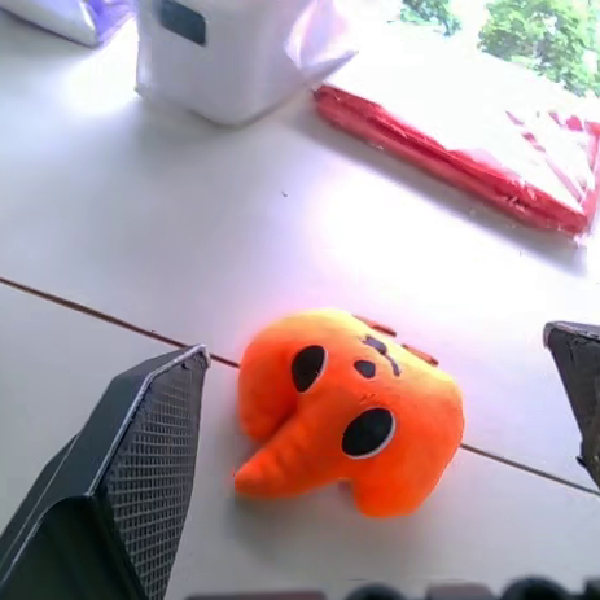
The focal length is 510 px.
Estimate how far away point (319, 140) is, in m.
0.355
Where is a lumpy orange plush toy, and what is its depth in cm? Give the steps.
Pixel: (345, 404)
Edge pixels: (238, 394), (462, 431)
Apparent size = √((462 − 238)² + (431 − 394)²) = 227 px
Physical size ≈ 8.5 cm
Distance from the camera = focal length × physical size ÷ apparent size = 510 × 8.5 ÷ 227 = 19.1 cm
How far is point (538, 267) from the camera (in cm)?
33.3
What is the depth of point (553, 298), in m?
0.317
